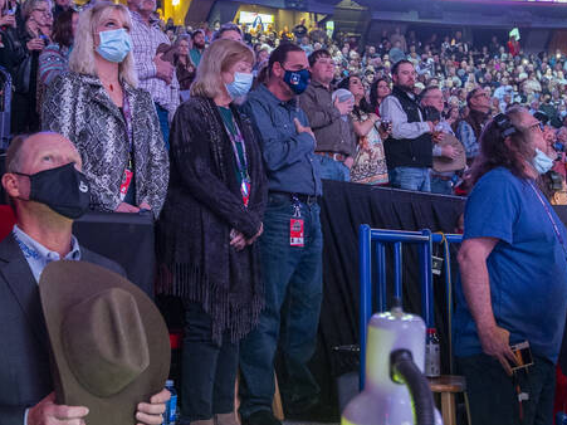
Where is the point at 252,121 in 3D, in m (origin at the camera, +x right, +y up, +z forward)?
(-0.16, 0.48, 3.92)

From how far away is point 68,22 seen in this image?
459 cm

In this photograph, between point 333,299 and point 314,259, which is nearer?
point 314,259

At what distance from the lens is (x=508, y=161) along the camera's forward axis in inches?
139

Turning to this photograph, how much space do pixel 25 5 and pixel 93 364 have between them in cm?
483

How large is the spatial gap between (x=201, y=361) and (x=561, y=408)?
2055 millimetres

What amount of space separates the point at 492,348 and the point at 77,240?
1.79 metres

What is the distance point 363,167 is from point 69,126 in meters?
3.87

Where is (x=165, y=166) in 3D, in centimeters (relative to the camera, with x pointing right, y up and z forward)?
(-54, 22, 348)

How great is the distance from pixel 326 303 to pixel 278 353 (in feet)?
2.04

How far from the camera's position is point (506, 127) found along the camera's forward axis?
11.6 feet

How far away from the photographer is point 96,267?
1827 mm

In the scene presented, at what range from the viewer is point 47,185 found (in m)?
2.20

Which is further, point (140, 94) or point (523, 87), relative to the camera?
point (523, 87)

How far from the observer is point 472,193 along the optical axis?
3542 mm

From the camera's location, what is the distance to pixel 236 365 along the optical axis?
142 inches

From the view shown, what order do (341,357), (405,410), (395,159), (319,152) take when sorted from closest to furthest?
(405,410)
(341,357)
(319,152)
(395,159)

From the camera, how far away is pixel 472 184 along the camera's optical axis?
3691 mm

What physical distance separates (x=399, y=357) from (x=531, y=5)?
26557mm

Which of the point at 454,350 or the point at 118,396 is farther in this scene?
the point at 454,350

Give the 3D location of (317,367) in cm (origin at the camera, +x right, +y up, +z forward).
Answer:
(21, -96, 494)

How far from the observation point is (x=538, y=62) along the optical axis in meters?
21.5

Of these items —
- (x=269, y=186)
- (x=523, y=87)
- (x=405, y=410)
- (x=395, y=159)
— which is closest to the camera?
(x=405, y=410)
